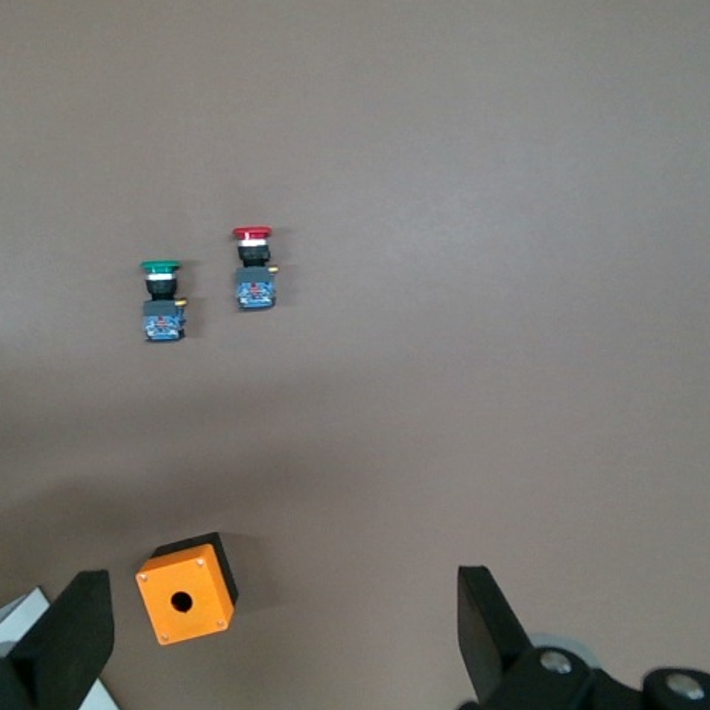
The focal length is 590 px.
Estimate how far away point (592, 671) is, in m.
0.102
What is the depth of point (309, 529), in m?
0.629
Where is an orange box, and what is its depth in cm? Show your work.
Location: (187, 586)
Edges: (145, 603), (231, 576)
Apparent span = √((231 - 145)² + (603 - 576)²) = 90 px
Actual span ≈ 8.7 cm
Distance = focal length × actual span / apparent span = 590 × 8.7 / 90 = 57.0 cm
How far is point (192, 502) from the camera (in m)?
0.630
